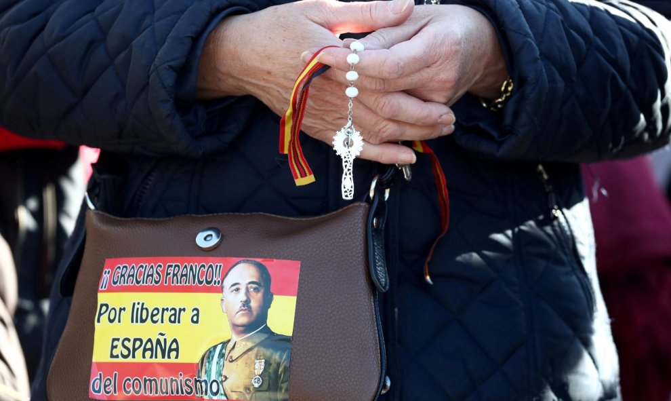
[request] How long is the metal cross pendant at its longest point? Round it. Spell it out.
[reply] Two inches
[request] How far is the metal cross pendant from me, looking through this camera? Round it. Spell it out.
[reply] Thirty-two inches
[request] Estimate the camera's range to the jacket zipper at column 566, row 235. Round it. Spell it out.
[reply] Thirty-six inches
